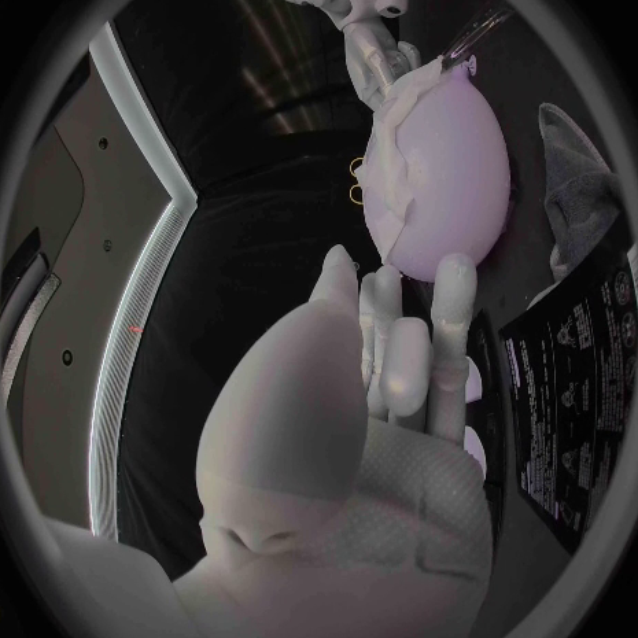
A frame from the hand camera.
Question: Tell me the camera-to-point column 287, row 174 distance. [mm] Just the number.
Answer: 1013

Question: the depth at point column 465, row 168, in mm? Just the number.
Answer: 91

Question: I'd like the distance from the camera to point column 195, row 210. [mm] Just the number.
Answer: 1145

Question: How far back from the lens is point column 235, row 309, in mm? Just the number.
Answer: 756

